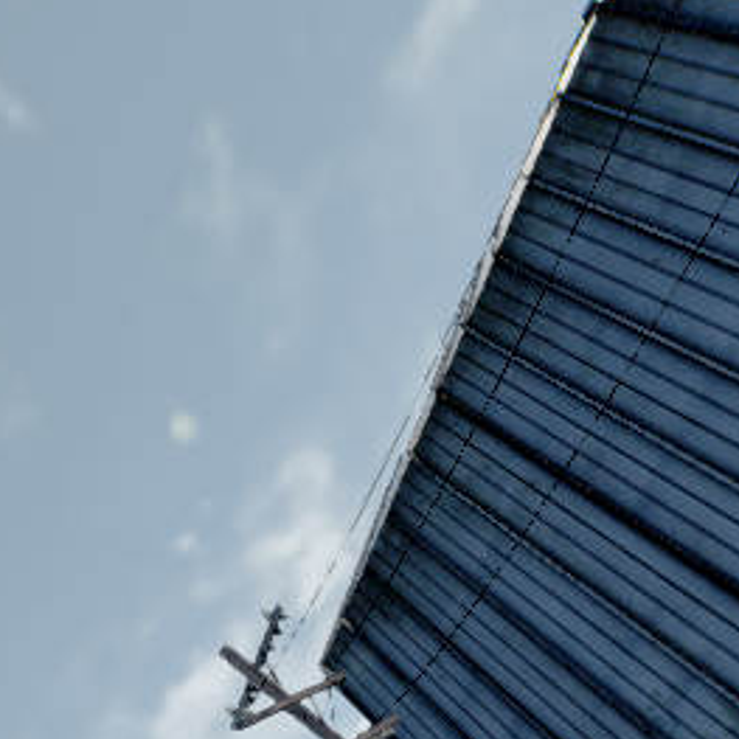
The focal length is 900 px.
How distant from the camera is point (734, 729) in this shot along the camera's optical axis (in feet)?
45.3

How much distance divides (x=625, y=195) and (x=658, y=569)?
251 inches

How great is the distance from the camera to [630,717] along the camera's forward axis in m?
15.0

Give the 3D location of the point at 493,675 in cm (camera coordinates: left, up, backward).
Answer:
(-256, -618, -1720)

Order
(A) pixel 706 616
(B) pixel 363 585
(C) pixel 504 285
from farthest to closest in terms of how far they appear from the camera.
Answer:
(B) pixel 363 585 > (C) pixel 504 285 > (A) pixel 706 616

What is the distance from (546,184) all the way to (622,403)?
4376 mm

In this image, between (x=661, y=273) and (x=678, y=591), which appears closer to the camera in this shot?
(x=678, y=591)

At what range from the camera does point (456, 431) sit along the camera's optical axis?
18577 mm

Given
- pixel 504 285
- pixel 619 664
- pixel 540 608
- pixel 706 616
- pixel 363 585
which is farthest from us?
pixel 363 585

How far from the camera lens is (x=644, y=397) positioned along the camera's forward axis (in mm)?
15766

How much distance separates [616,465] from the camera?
628 inches

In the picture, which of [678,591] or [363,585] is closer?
[678,591]

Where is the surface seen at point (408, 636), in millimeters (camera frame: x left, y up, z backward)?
(-953, -5891, -18873)

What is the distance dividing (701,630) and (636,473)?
287 centimetres

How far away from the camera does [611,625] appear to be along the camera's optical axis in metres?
15.6

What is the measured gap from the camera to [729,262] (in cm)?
1497

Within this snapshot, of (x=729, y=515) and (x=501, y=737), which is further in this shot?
(x=501, y=737)

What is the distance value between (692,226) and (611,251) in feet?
4.75

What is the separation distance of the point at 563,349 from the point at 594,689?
6.20m

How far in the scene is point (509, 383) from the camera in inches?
700

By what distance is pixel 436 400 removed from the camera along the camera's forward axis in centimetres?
1904

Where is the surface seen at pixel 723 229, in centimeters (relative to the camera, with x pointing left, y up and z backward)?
(-558, 196, -1525)

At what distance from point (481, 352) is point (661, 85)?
5290 millimetres
